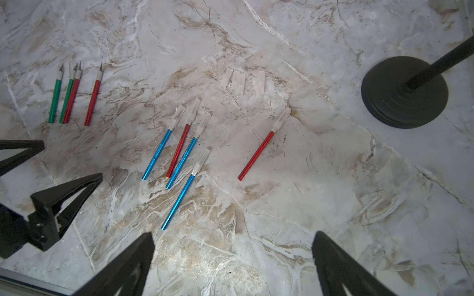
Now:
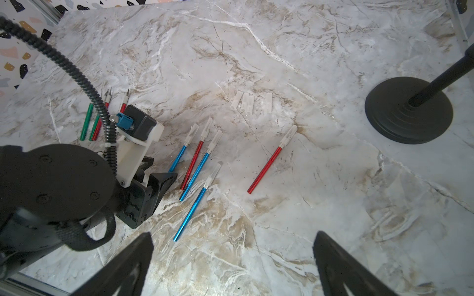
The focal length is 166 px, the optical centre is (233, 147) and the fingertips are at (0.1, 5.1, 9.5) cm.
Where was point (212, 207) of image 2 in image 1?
[201, 194]
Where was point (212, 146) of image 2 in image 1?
[200, 130]
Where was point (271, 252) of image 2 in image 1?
[261, 238]
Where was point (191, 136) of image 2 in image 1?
[177, 119]
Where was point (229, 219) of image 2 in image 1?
[219, 207]
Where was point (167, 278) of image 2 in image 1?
[157, 265]
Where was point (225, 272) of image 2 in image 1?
[216, 258]
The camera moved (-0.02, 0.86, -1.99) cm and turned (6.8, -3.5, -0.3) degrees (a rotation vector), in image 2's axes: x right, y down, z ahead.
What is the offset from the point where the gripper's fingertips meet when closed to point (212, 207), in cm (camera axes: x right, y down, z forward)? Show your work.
Match in image 1: (201, 194)
Lens distortion: small
Corrected for the turn = (201, 194) rotated by (-6.8, 3.5, 0.3) degrees = (210, 215)
Shift in y = 215 - 207 = 8 px, too small to triangulate
Estimated depth ~ 29.2 cm
Right of the camera ~ -3.8 cm
Down from the camera ~ 9.9 cm
Offset = (right, down, depth) - fingertips = (-3.8, 9.9, 29.2) - (0.1, 5.1, 9.5) = (-3.9, 4.8, 19.7) cm
Between the fingers? no
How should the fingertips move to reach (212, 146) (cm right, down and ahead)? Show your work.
Match in image 1: (200, 130)
Lens distortion: small
Corrected for the turn = (200, 130) rotated by (-6.8, 3.5, 0.3) degrees = (211, 150)
Shift in y = 150 - 146 = 4 px, too small to triangulate
Estimated depth ~ 32.0 cm
Right of the camera ~ -4.1 cm
Down from the camera ~ 0.0 cm
Offset = (right, down, depth) - fingertips = (-4.1, 0.0, 32.0) - (0.1, 5.1, 9.5) = (-4.2, -5.1, 22.5) cm
Between the fingers? no
